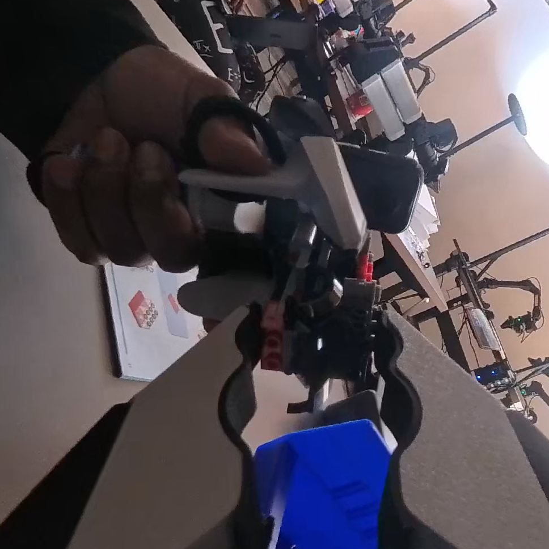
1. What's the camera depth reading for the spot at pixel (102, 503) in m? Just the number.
0.071
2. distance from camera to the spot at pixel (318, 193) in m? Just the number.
0.157
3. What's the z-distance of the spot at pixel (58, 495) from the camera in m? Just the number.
0.073
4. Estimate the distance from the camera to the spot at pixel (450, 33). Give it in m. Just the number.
4.573
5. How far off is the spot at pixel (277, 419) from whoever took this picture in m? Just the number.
0.375
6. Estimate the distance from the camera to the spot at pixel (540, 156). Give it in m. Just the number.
4.241
